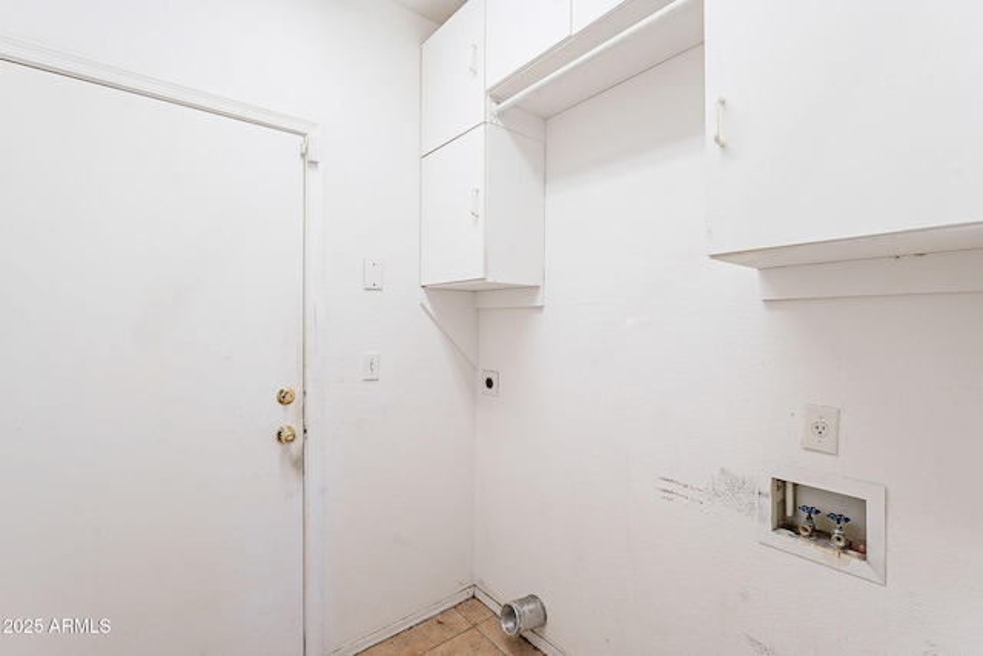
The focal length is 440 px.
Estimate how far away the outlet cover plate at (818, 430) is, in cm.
108.9
